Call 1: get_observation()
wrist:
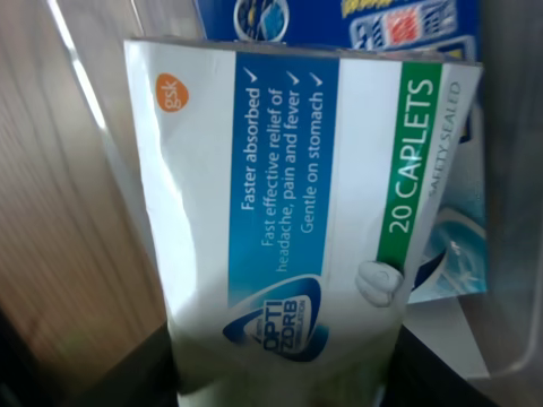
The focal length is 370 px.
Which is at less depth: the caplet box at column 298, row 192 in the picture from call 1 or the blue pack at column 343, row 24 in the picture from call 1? The caplet box.
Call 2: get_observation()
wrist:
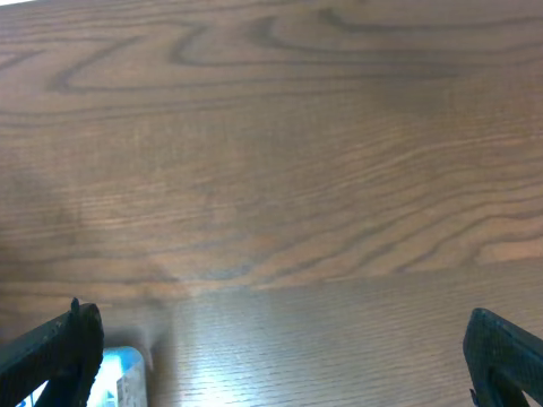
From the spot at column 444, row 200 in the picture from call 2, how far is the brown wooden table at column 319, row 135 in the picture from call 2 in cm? 14.0 centimeters.
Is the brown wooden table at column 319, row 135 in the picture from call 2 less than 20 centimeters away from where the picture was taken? No.
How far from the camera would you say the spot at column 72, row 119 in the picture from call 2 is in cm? 40.1 centimeters.
